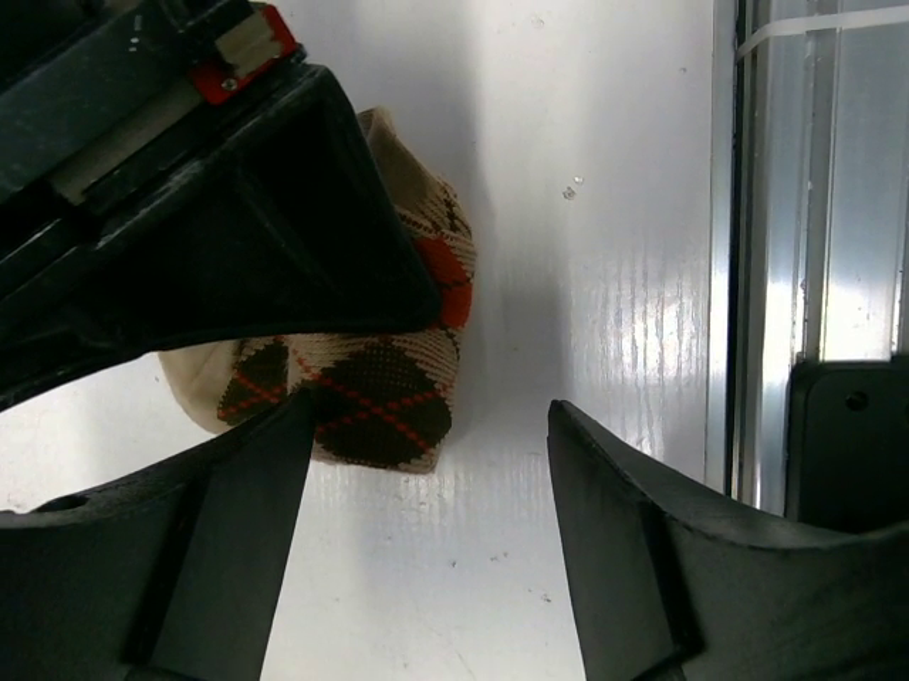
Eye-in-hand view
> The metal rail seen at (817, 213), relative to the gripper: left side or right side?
right
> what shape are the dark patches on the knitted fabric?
diamond shaped
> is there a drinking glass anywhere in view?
no, there isn't one
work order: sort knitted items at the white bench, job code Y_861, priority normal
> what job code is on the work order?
the job code is Y_861.
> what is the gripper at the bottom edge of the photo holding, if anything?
it isn't holding anything, there's just bare surface between its jaws.
